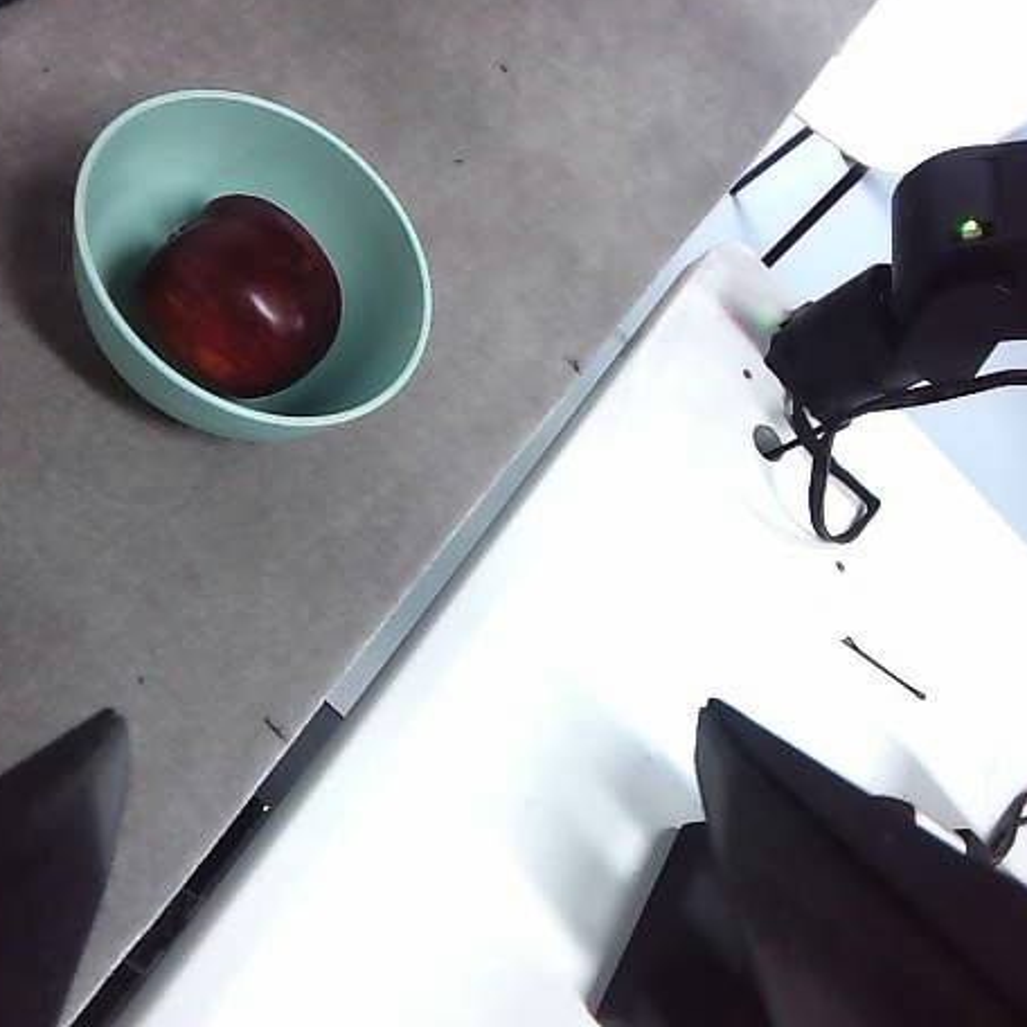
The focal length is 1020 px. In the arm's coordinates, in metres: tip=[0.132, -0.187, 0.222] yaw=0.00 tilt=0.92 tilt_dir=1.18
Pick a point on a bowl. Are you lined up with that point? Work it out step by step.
Bowl: at (365, 377)
Spot straight below the gripper: (94, 893)
Gap right in the picture ≈ 0.061 m
Gap up in the picture ≈ 0.164 m
Picture right, in the arm's axes = (cos(yaw), sin(yaw)) = (cos(0.00), sin(0.00)) = (1.000, 0.000)
Picture up, in the arm's axes = (-sin(yaw), cos(yaw)) = (0.000, 1.000)
Move = gap right · picture right + gap up · picture up = 0.061 · (1.000, 0.000) + 0.164 · (0.000, 1.000) = (0.061, 0.164) m
Target = tip + move = (0.132, -0.187) + (0.061, 0.164) = (0.193, -0.023) m
Distance to move = √(0.061² + 0.164²) = 0.175 m
Lined up (within 0.02 m)? 0.175 ≥ 0.02, so no
